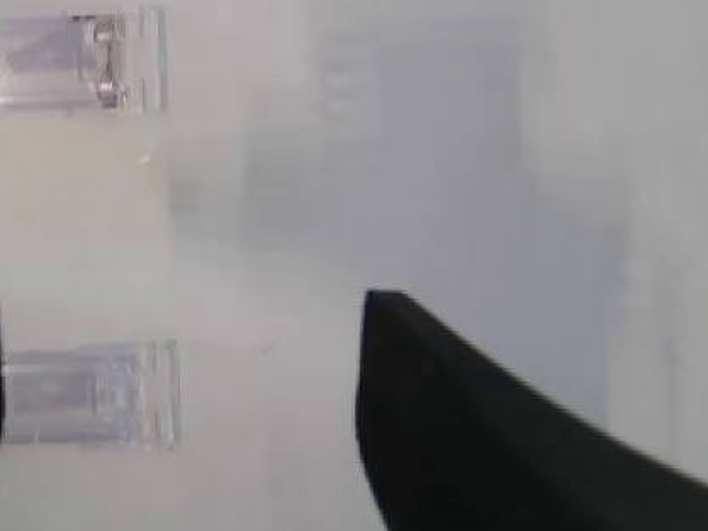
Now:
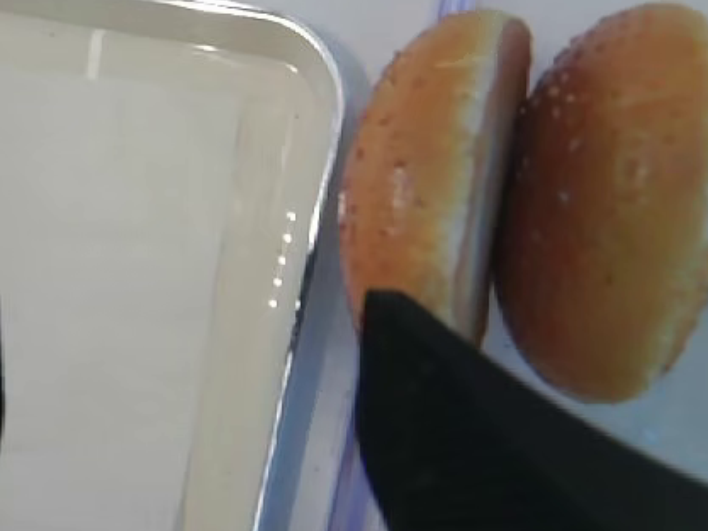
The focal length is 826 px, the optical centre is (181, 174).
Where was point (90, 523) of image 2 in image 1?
out of view
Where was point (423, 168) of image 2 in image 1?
out of view
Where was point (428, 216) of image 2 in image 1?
out of view
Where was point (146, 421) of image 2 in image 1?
out of view
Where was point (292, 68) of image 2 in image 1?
out of view
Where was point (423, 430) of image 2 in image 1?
on the gripper
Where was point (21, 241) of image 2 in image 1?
out of view
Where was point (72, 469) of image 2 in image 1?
out of view
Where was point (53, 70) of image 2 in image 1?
out of view
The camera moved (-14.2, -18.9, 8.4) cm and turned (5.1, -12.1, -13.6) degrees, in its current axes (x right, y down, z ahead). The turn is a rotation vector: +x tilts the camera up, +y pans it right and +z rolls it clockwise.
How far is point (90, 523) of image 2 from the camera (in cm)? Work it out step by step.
In image 1: out of view, so can't triangulate
Depth ≈ 27.7 cm
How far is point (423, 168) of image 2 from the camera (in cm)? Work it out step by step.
In image 1: out of view, so can't triangulate
Depth ≈ 15.4 cm
